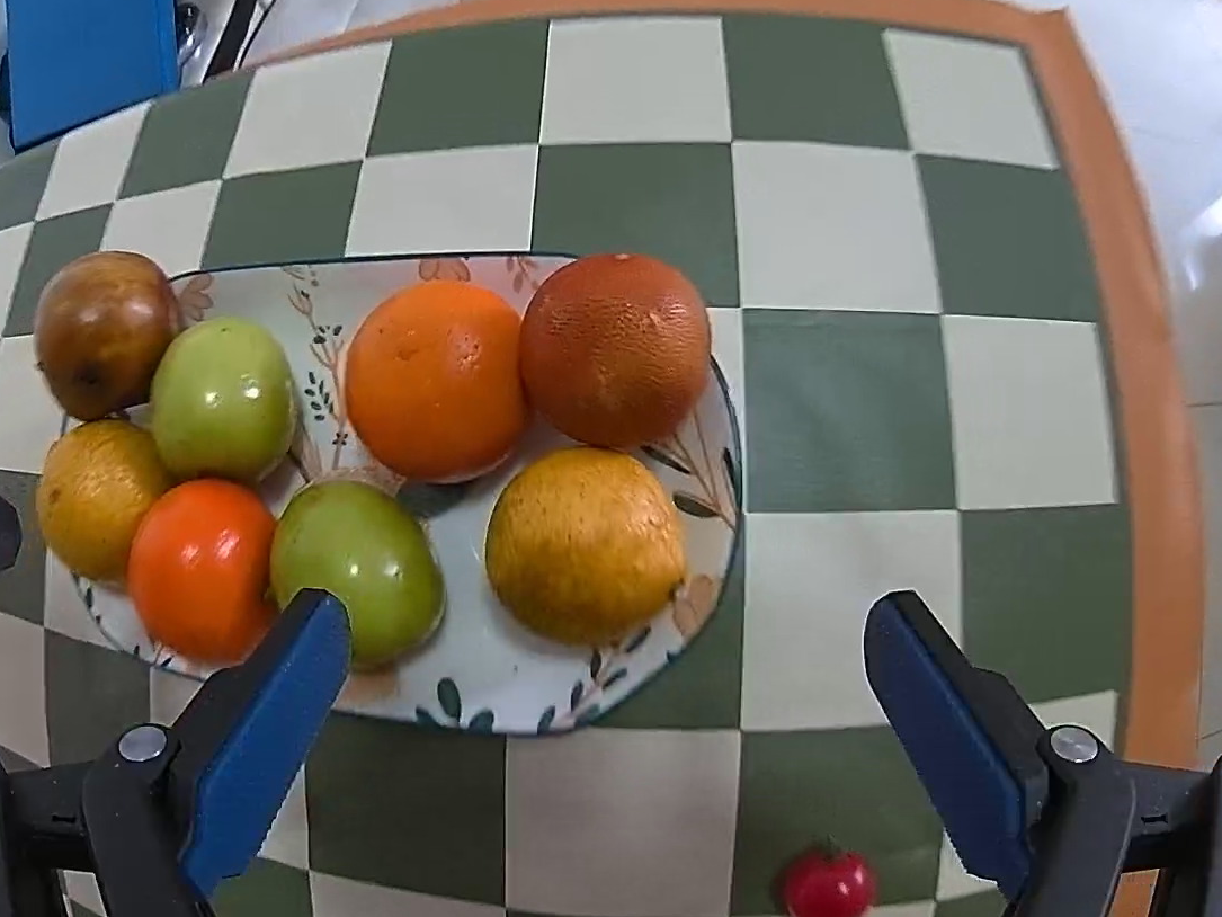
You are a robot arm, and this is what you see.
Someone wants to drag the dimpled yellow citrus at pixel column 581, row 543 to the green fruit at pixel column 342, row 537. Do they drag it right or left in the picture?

left

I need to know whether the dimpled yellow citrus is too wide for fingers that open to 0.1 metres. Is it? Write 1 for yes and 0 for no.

0

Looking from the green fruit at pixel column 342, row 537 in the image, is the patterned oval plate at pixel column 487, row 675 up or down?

down

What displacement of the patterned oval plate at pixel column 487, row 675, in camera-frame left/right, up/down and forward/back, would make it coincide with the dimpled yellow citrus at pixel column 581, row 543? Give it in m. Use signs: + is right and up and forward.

0.032, 0.053, -0.038

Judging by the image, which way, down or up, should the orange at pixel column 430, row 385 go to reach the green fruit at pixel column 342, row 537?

down

